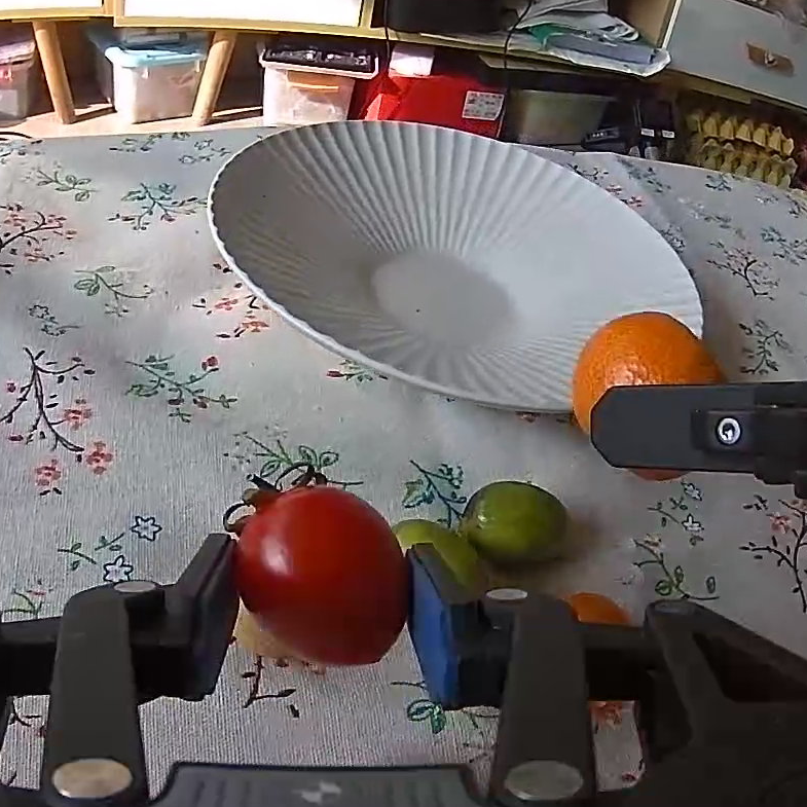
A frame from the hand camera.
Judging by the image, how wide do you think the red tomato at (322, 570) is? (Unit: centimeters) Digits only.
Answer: 3.4
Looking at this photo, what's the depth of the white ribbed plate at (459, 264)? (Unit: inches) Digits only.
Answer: 13.5
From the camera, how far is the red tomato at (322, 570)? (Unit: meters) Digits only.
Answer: 0.130
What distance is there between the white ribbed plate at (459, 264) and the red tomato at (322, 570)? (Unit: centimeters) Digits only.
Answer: 23.9
